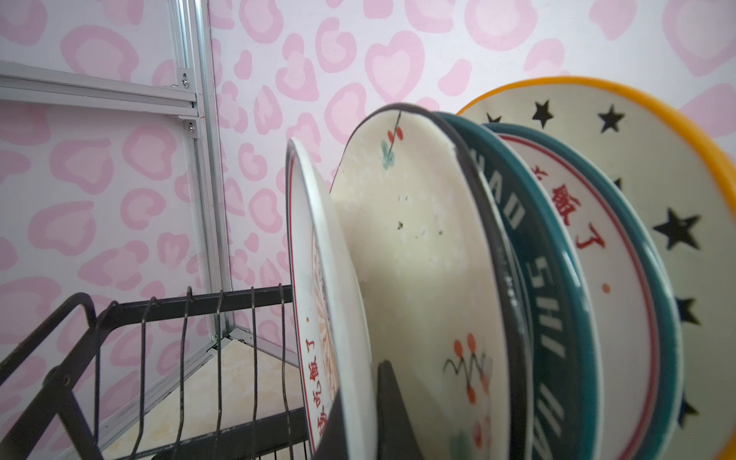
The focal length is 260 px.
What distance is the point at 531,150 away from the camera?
0.125 m

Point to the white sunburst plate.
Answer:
(319, 259)

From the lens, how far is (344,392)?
6.4cm

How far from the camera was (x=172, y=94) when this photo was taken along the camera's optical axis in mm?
350

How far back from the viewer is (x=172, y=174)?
1.319 feet

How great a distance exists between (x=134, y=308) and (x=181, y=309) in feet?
0.097

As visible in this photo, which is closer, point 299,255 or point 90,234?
point 299,255

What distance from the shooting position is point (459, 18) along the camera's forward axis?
0.280 m

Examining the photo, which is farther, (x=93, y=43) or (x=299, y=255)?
(x=93, y=43)

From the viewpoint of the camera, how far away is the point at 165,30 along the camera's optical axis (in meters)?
0.353

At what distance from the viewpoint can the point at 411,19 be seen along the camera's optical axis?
0.295m

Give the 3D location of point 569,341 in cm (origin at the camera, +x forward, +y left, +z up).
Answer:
(6.8, -5.4, -2.7)

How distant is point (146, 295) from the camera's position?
15.89 inches

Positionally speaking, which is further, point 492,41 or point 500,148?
point 492,41

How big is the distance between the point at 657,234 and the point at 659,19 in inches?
10.62

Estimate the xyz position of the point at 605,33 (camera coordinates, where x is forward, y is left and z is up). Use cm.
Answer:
(24.4, -22.8, 17.7)

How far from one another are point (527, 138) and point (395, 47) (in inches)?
9.82

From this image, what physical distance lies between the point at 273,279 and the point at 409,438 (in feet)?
1.487
